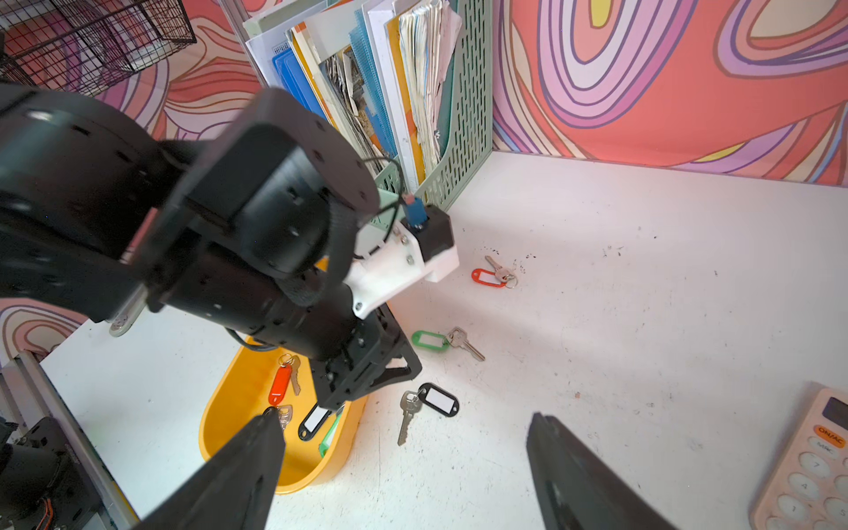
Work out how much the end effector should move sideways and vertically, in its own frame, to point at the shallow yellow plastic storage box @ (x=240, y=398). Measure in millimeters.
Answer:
206 mm left and 206 mm down.
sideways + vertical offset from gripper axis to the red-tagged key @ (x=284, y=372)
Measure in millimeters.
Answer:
170 mm left and 209 mm down.
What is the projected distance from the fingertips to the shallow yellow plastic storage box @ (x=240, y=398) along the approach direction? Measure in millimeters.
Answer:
~188 mm.
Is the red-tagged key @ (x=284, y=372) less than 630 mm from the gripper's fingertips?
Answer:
Yes.
